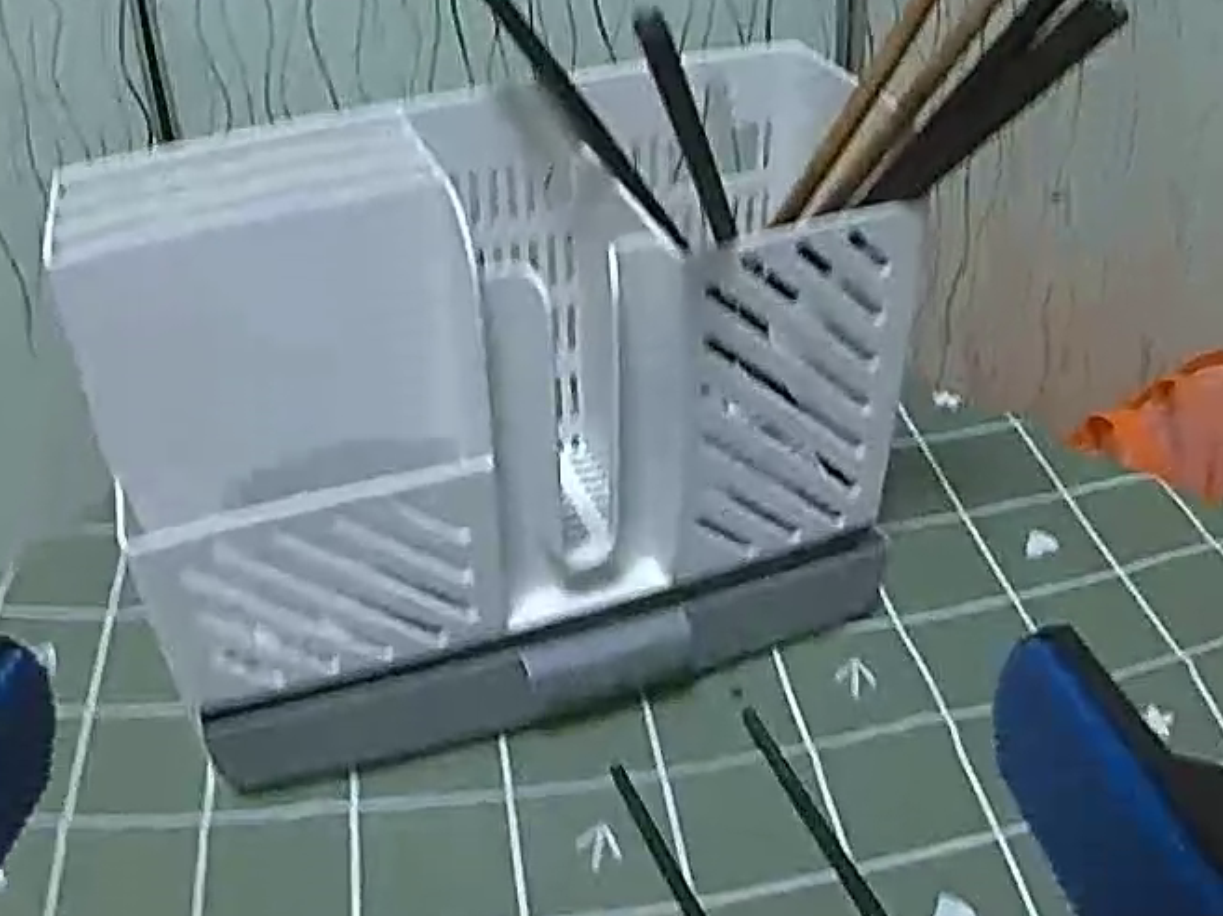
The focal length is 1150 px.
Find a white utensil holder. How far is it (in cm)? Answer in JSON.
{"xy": [583, 412], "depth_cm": 31.9}
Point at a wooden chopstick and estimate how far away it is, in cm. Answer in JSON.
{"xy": [831, 151], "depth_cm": 30.9}
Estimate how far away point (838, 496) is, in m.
0.366
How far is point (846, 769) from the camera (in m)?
0.337
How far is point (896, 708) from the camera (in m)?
0.356
